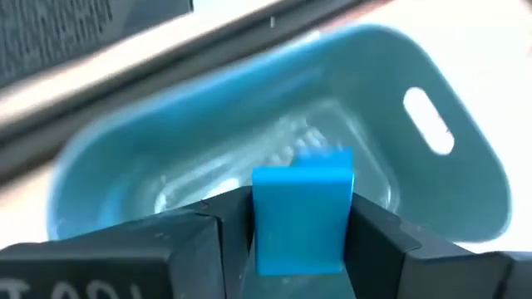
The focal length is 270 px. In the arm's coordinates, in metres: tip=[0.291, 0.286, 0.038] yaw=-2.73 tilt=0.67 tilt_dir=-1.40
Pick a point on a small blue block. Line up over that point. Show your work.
Small blue block: at (301, 218)
Spot straight below the gripper: (293, 199)
Error right in the image ≈ -0.004 m
Error up in the image ≈ -0.009 m
Image right, in the arm's axes = (cos(yaw), sin(yaw)) = (cos(-2.73), sin(-2.73)) = (-0.916, -0.400)
Image up, in the arm's axes = (-sin(yaw), cos(yaw)) = (0.400, -0.916)
Move = error right × image right + error up × image up = -0.004 × (-0.916, -0.400) + (-0.009) × (0.400, -0.916) = (0.000, 0.010) m
New position = tip + move = (0.291, 0.286) + (0.000, 0.010) = (0.291, 0.296) m
Length of the move = √(0.000² + 0.010²) = 0.010 m
Lined up before the move (within 0.02 m)? 0.010 < 0.02, so yes
